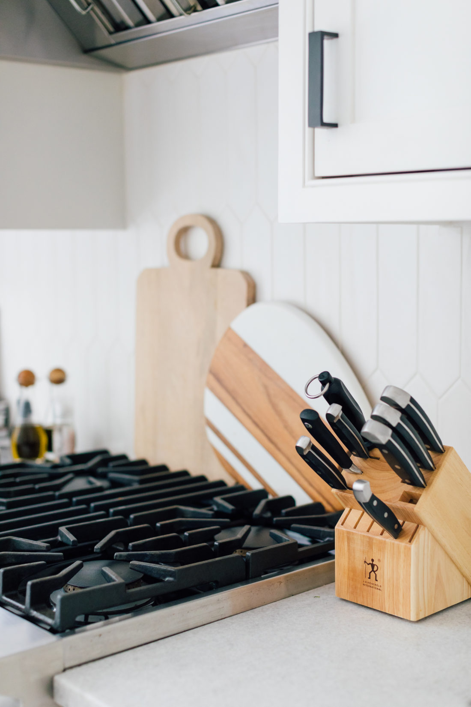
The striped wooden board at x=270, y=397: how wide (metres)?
0.33
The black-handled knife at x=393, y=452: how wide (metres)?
0.03
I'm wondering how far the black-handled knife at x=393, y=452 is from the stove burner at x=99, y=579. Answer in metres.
0.46
